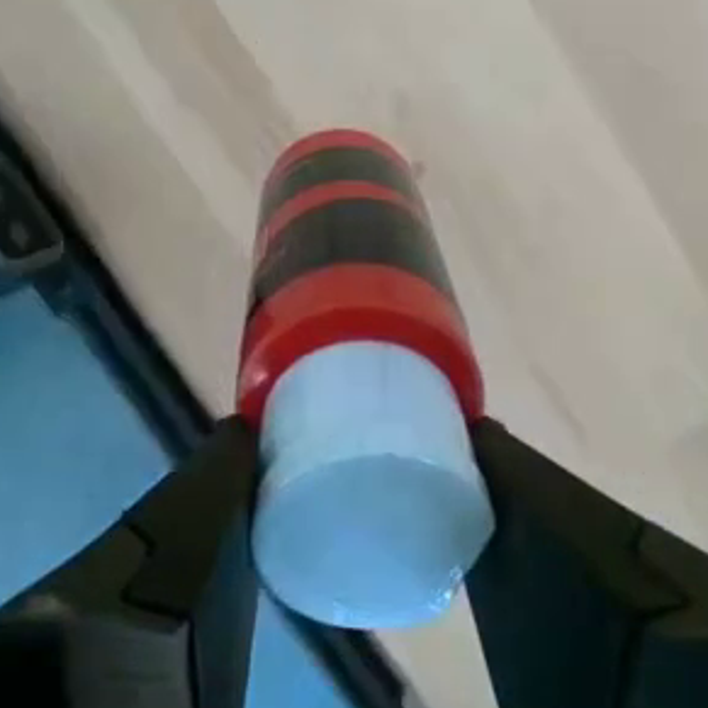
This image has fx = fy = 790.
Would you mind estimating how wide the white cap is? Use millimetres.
24 millimetres
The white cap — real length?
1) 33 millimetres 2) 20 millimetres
1
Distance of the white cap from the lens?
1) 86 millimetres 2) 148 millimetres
1
